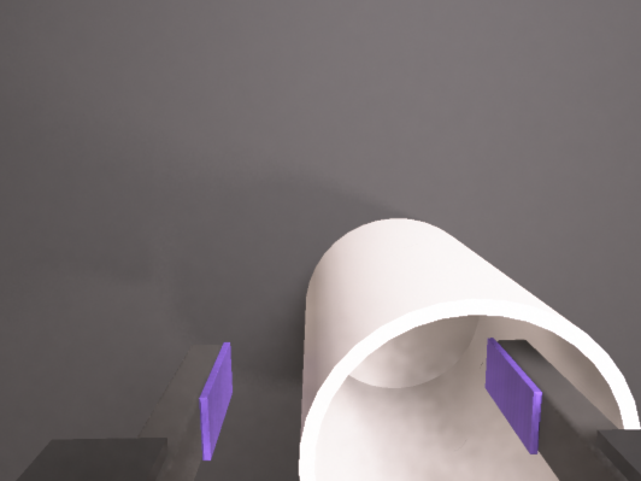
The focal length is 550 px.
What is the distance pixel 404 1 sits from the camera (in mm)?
191

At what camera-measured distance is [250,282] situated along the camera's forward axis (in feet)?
0.685

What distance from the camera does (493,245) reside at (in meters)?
0.207

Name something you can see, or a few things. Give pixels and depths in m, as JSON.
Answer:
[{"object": "mug", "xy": [429, 391], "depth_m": 0.206}]

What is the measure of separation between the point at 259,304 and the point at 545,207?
0.112 m

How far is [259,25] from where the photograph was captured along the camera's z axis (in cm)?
19.2

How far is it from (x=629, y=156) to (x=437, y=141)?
7.0 cm

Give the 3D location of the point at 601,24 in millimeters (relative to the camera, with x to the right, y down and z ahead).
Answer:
(98, -75, 193)

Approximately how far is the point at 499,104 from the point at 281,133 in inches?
3.09

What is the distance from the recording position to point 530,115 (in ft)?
0.652

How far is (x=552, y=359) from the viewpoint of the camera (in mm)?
142

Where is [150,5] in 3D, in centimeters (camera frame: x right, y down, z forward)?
(-5.8, -8.0, 19.0)

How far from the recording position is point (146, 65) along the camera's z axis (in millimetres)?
194

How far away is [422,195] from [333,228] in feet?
0.114

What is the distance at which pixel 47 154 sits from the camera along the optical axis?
0.199m
